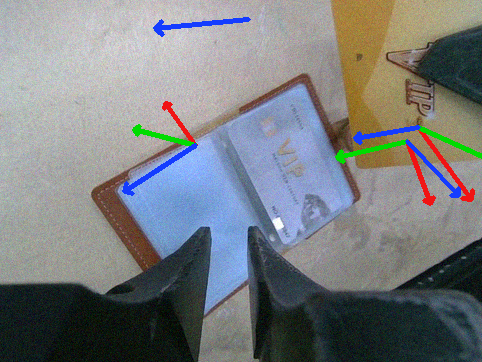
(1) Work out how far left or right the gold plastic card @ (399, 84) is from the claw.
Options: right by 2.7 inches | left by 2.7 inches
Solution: right by 2.7 inches
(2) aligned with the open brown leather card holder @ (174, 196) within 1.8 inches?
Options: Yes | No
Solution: Yes
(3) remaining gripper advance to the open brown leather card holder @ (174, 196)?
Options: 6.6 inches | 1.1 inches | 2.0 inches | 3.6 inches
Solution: 1.1 inches
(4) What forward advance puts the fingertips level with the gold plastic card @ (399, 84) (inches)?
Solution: 1.0 inches.
